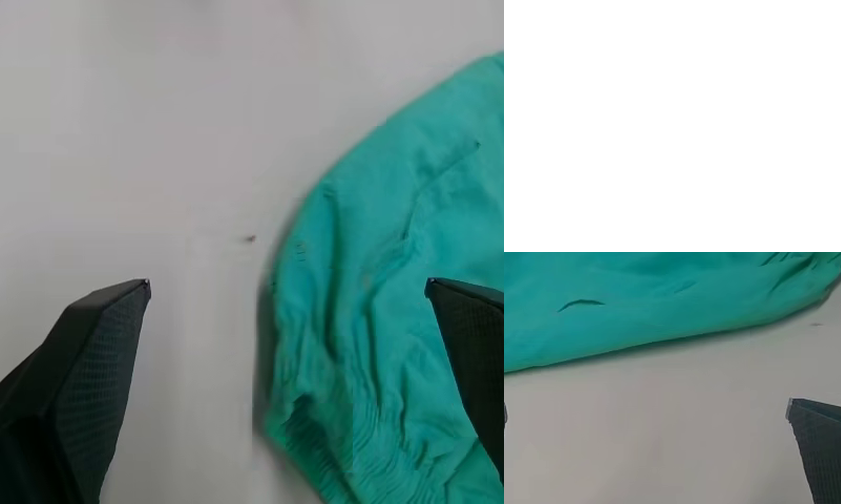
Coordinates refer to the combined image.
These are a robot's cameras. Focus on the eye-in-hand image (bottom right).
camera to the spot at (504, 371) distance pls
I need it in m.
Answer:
It's about 0.24 meters away.
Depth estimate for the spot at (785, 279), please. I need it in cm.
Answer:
Maybe 26 centimeters.
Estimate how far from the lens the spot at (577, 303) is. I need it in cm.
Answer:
Depth: 28 centimeters.
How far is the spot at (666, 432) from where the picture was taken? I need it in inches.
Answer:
About 8 inches from the camera.
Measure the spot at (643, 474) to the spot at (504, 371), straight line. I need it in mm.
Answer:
Somewhere around 122 millimeters.
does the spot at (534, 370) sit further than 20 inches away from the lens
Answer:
no
